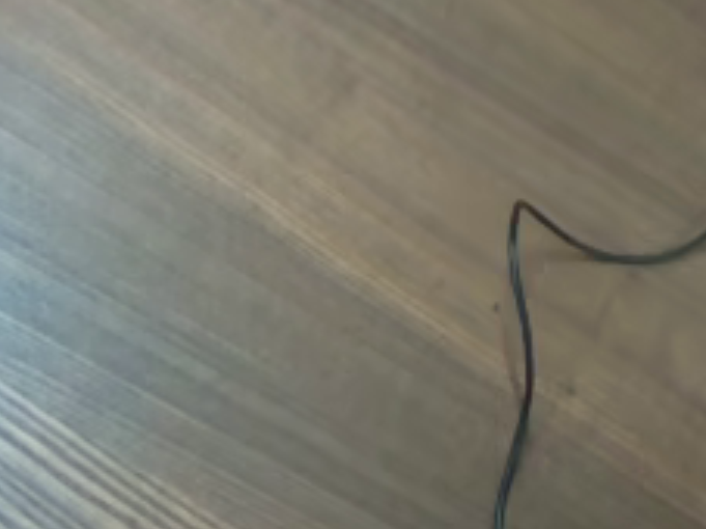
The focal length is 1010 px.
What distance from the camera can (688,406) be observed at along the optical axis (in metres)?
0.47

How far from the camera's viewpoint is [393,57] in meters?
0.52

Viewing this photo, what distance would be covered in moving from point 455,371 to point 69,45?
224 millimetres

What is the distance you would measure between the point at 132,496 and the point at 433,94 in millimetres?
250

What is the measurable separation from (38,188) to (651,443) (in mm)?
294

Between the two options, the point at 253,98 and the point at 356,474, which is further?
the point at 253,98

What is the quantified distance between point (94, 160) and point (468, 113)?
185 mm

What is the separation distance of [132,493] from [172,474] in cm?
1.7

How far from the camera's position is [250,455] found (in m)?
0.41

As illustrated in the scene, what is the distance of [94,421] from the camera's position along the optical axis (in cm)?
39.4

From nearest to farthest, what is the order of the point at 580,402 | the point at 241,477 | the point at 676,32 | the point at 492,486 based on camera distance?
the point at 241,477, the point at 492,486, the point at 580,402, the point at 676,32

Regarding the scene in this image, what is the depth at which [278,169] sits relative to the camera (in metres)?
0.47

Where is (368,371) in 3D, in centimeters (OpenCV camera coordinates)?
(0.8, 4.7, 43.7)

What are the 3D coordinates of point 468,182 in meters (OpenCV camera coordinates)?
(0.057, -0.040, 0.497)

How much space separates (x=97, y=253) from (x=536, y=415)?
0.20 m

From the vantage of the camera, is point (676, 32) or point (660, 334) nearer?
point (660, 334)

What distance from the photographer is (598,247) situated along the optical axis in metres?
0.50

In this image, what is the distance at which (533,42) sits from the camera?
553mm

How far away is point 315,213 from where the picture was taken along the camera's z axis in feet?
1.52

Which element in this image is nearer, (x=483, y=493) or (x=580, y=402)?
(x=483, y=493)

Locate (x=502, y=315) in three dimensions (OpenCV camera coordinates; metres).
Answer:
(0.071, 0.024, 0.469)

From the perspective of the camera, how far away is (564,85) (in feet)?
1.79

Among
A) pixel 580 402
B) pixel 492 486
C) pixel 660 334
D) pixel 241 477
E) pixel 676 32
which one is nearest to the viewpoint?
pixel 241 477
